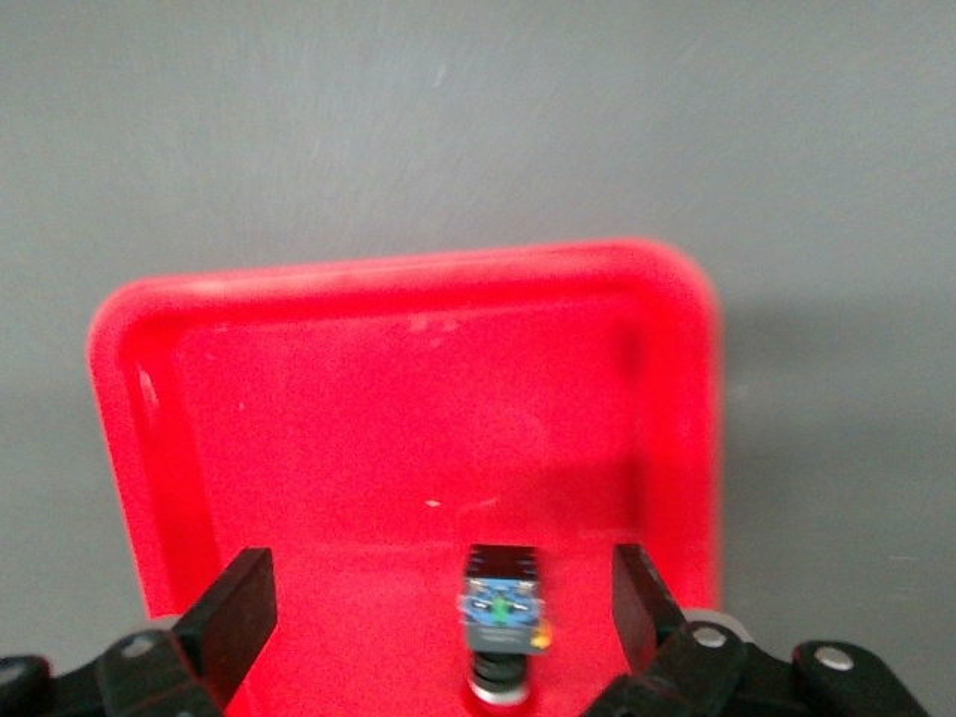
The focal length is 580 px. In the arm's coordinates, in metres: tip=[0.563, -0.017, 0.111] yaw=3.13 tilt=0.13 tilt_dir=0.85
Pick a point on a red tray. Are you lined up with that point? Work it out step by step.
Red tray: at (366, 418)
Where the gripper would land: (479, 457)
Offset right in the picture ≈ -0.051 m
Offset up in the picture ≈ 0.018 m
Picture right, in the arm's axes = (cos(yaw), sin(yaw)) = (cos(3.13), sin(3.13)) = (-1.000, 0.012)
Picture up, in the arm's axes = (-sin(yaw), cos(yaw)) = (-0.012, -1.000)
Move = offset right × picture right + offset up × picture up = -0.051 × (-1.000, 0.012) + 0.018 × (-0.012, -1.000) = (0.051, -0.019) m
New position = tip + move = (0.563, -0.017) + (0.051, -0.019) = (0.614, -0.036) m
Distance to move = √(0.051² + (-0.019)²) = 0.054 m
Lined up (within 0.02 m)? 0.054 ≥ 0.02, so no
